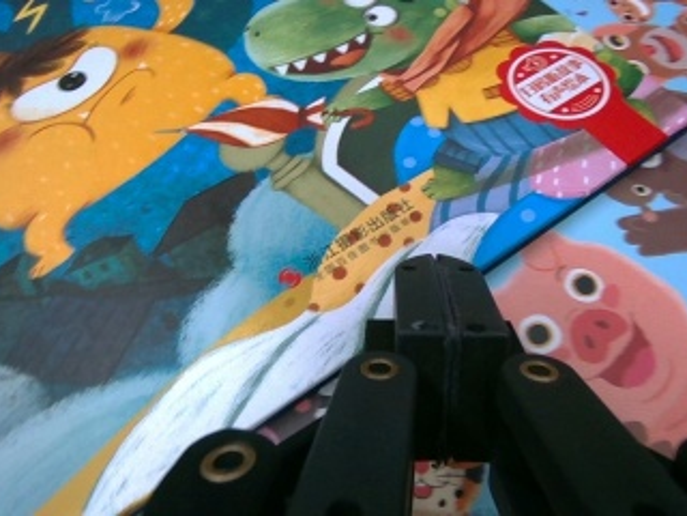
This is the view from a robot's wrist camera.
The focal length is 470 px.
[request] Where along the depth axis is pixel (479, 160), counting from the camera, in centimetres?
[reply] 12.2 cm
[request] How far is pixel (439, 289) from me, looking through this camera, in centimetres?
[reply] 8.1 cm
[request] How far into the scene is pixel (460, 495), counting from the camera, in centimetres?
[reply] 9.2 cm
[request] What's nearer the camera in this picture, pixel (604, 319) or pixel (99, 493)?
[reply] Pixel (99, 493)
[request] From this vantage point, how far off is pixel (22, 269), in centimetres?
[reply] 10.9 cm
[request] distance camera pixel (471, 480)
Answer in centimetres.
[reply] 9.4 cm
